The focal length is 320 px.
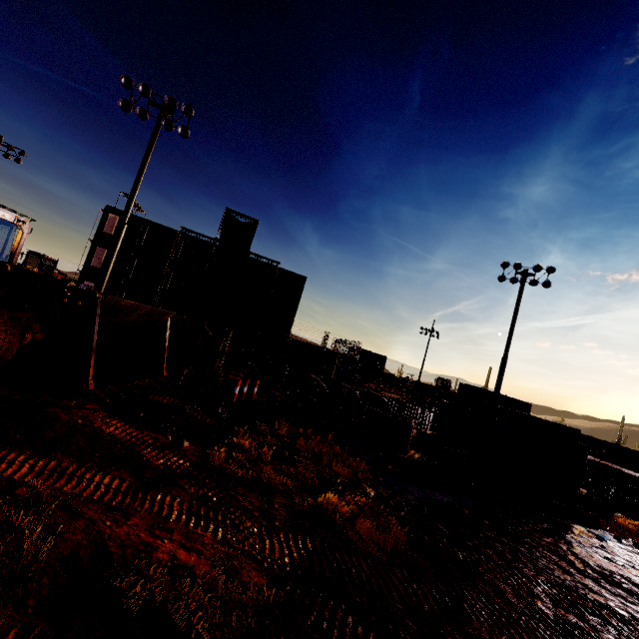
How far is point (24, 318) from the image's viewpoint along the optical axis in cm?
895

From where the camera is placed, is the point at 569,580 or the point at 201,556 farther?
the point at 569,580

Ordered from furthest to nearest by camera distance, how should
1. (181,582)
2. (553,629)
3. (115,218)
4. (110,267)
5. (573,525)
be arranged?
(115,218)
(110,267)
(573,525)
(553,629)
(181,582)

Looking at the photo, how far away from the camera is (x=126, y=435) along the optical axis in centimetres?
658

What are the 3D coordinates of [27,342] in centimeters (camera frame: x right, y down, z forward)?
(-897, 72, 981)

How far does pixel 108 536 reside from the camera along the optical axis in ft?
12.8

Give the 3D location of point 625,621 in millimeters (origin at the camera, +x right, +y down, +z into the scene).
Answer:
(5249, 5181, 5480)

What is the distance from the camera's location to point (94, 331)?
723 cm

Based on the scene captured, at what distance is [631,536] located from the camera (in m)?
10.4

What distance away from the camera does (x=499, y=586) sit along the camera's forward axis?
5.49 m

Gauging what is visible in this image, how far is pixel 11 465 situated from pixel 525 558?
9.67m

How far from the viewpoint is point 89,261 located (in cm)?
3500

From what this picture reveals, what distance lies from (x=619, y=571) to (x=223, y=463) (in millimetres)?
9171

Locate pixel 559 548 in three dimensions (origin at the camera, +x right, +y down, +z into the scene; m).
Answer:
(5.83, 5.56, 7.76)

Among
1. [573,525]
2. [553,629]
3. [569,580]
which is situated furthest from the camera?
[573,525]

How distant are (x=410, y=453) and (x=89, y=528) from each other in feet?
38.2

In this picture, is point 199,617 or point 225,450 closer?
point 199,617

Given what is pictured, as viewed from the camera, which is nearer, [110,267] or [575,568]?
[575,568]

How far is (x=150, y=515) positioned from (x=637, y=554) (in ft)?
42.2

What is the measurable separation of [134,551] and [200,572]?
806 millimetres

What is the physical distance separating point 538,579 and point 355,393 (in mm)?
9834

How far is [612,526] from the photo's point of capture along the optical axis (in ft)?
35.7

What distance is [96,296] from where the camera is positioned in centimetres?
897
